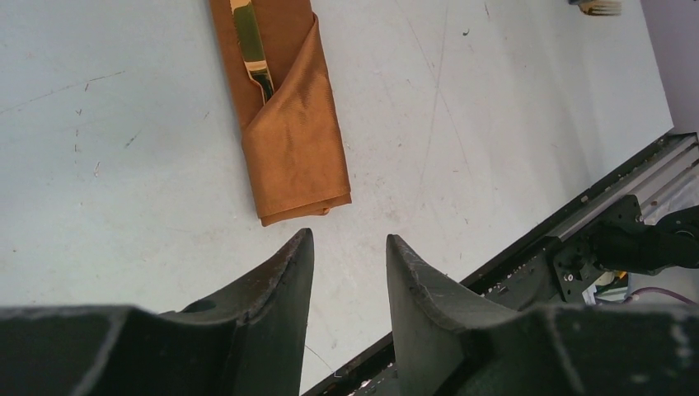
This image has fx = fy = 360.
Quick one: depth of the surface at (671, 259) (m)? Its depth is about 0.385 metres.
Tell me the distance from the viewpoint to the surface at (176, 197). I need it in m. The depth is 0.283 metres.
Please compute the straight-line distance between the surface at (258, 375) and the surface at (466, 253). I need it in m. I get 0.368 metres.
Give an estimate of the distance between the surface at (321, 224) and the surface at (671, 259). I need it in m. Around 0.386 metres, point to point.
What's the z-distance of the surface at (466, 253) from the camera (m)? Its depth is about 0.401 metres.
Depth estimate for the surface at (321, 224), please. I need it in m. 0.332 metres.
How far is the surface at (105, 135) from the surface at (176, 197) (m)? Roughly 0.067 metres in a straight line.
